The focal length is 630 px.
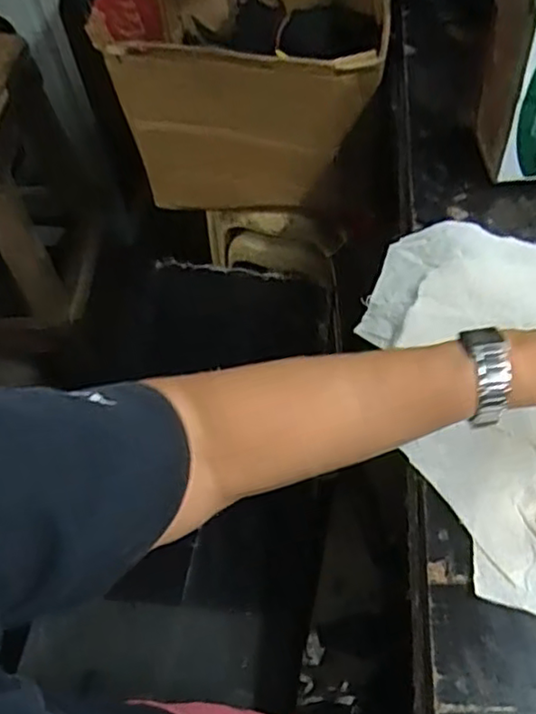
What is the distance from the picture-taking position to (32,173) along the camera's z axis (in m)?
1.72

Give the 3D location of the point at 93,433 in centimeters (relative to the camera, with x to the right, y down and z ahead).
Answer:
(-7.7, 3.8, 29.3)

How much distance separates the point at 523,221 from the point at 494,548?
0.34 metres

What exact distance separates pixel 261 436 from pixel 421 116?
19.89 inches

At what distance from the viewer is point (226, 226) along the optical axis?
1.15 meters

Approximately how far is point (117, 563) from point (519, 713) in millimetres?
254

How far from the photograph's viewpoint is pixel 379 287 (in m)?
0.60

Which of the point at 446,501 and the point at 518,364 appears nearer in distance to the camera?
the point at 518,364

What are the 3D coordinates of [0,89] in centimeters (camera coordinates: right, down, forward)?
(-44.3, -42.2, 129.2)

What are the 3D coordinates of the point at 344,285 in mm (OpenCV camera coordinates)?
(139, -109, 1151)

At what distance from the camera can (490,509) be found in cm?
42.1

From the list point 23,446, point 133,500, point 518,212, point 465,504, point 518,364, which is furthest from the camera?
point 518,212

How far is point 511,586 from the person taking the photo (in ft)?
1.25

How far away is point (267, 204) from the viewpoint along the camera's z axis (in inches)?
40.42

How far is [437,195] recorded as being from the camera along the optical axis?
0.66 m

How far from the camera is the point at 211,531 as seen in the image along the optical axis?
2.251 ft

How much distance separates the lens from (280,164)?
976 millimetres

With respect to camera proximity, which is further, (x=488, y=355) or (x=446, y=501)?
(x=446, y=501)

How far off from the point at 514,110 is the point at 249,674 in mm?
565

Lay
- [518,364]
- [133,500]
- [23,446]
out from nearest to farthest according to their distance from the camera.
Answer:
[23,446], [133,500], [518,364]

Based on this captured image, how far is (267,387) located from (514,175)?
1.295 ft

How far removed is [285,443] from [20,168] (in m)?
1.53
